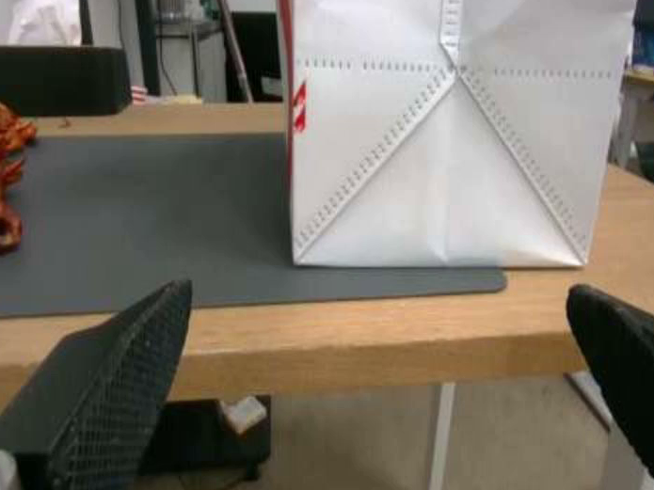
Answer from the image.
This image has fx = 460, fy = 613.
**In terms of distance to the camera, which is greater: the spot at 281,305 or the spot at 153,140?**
The more distant is the spot at 153,140.

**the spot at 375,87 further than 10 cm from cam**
yes

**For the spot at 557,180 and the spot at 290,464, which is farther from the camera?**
That would be the spot at 290,464.

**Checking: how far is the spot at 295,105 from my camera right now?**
Approximately 27.2 cm.

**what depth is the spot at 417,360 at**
I'd estimate 24.6 cm.

